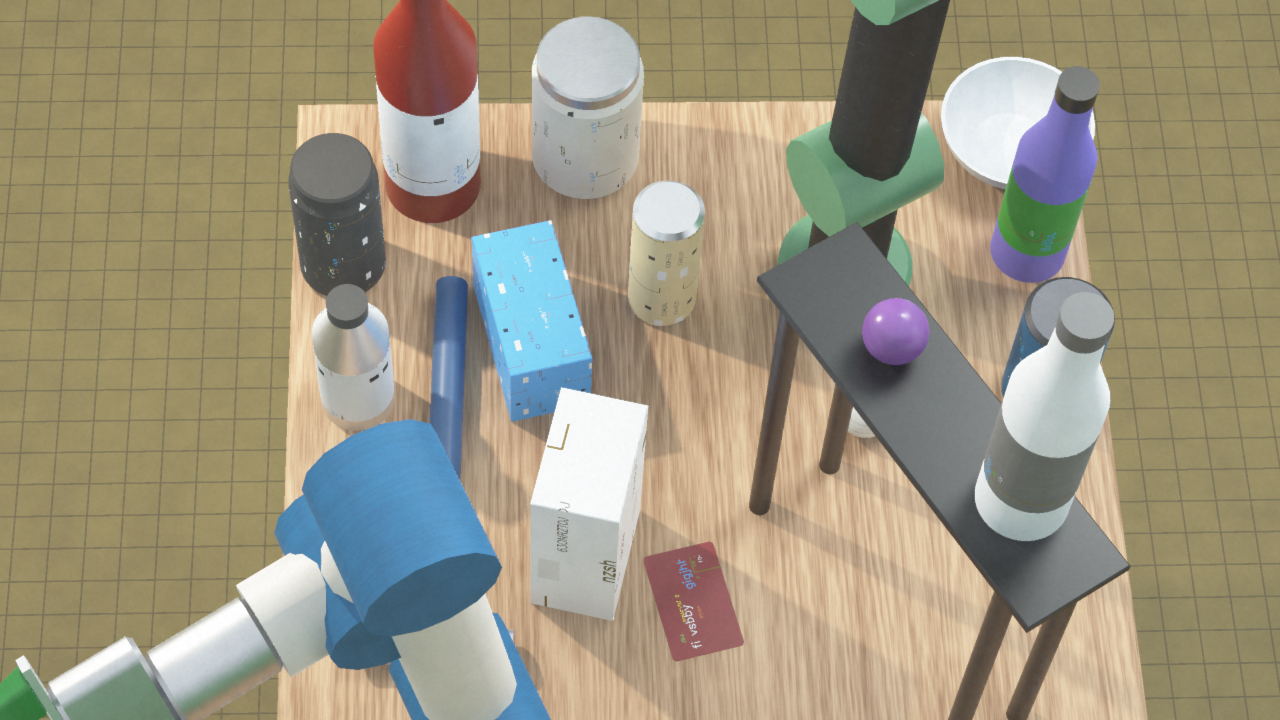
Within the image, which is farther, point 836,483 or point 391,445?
point 836,483

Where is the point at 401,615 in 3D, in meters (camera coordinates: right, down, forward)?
(-0.129, 0.138, 1.489)

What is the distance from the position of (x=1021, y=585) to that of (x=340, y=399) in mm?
577

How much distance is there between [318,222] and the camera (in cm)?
202.8

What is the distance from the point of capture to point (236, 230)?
3.063 meters

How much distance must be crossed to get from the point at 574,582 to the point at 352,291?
262 millimetres

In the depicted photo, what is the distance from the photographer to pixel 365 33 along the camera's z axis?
319.9 cm

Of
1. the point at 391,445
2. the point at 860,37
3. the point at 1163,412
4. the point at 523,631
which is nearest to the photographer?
the point at 391,445

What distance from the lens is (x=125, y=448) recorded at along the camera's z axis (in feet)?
9.606

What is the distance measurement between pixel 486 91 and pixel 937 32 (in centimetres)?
140.1

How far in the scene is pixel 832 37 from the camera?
10.560 ft

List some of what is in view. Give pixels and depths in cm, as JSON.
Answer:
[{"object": "bottle", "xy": [353, 360], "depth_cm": 198.3}]

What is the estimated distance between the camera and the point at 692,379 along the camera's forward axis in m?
2.105

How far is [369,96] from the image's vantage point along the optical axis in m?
3.156

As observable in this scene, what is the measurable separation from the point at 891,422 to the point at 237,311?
4.599 ft

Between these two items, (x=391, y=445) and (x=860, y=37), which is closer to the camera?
(x=391, y=445)

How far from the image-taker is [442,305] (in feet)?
6.896

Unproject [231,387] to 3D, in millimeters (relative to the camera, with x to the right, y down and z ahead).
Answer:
(-441, 30, 2968)
